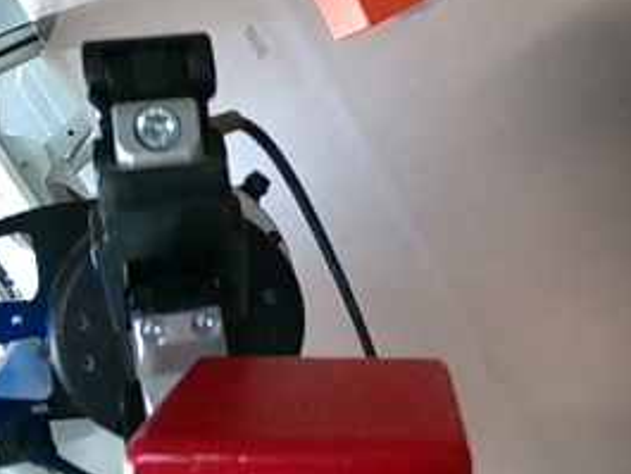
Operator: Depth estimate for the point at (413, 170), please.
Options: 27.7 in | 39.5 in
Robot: 27.7 in
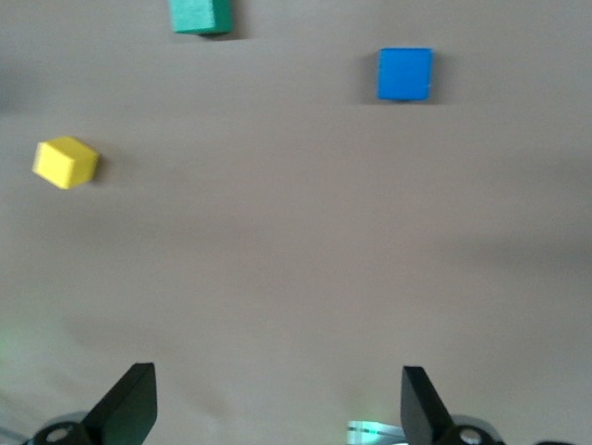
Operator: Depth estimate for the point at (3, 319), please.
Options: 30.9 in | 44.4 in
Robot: 30.9 in
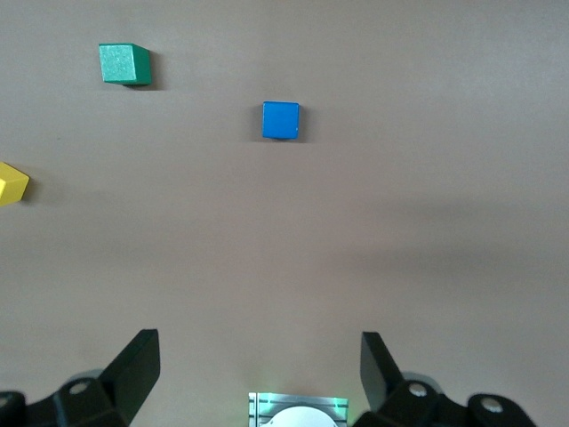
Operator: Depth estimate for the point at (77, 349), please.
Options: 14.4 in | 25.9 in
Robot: 25.9 in
